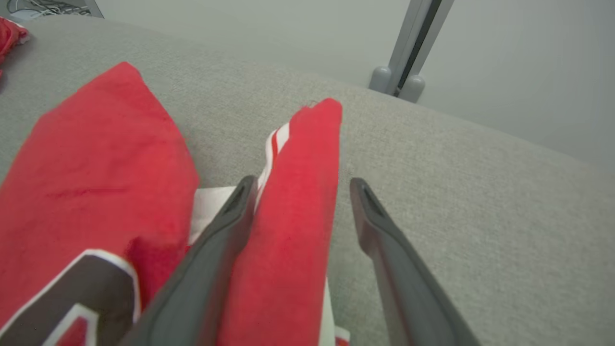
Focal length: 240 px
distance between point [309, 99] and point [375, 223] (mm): 172
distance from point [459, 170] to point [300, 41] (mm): 453
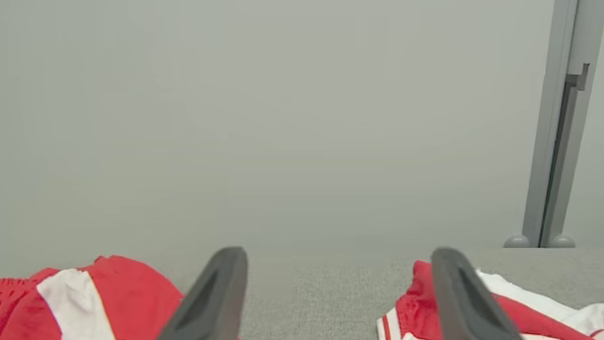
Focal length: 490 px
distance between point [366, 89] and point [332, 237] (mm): 234
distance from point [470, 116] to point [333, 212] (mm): 246
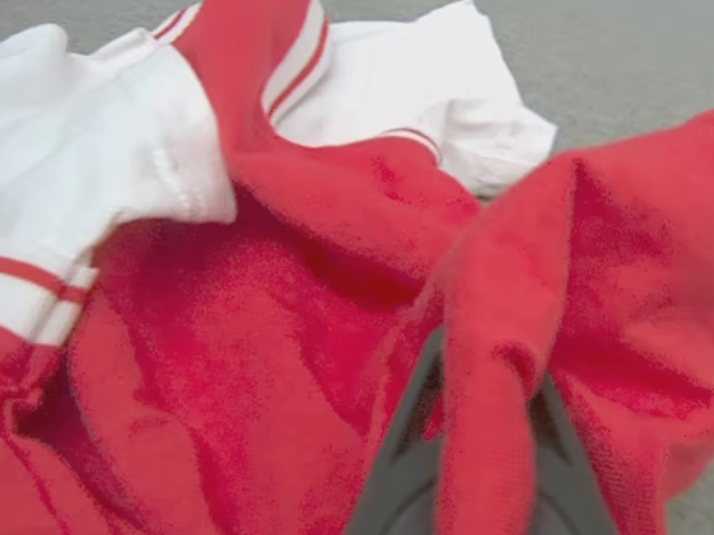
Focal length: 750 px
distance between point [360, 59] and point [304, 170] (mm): 104
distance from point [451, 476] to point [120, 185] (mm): 113
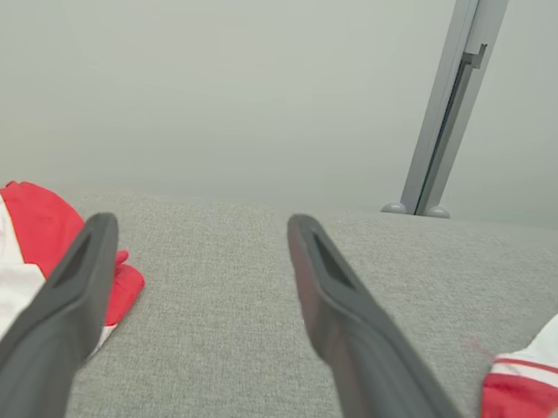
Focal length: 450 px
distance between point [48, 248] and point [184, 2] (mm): 460
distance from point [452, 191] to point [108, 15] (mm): 599
